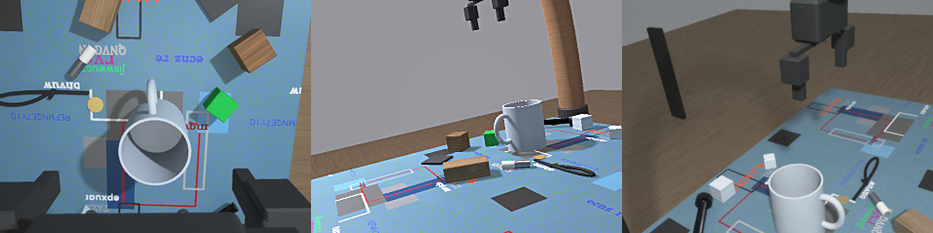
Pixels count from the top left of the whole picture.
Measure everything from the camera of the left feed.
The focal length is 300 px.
Operator: Does the cube at (x=220, y=104) appear on the left or right relative to the tool tip?
Options: right | left
Robot: right
Operator: To center the gripper's aim on the battery, which vertical direction in the camera picture?
Options: down | up
Robot: up
Operator: Estimate how far from the lens the coin is.
Options: 130 cm | 224 cm | 43 cm | 75 cm
Robot: 43 cm
Operator: How far does the hand need to go straight ahead to be even with the cube at (x=220, y=104)?
Options: 37 cm | 24 cm
Robot: 24 cm
Operator: Is the mug less than 16 cm from the gripper's fingertips?
Options: Yes | No
Robot: No
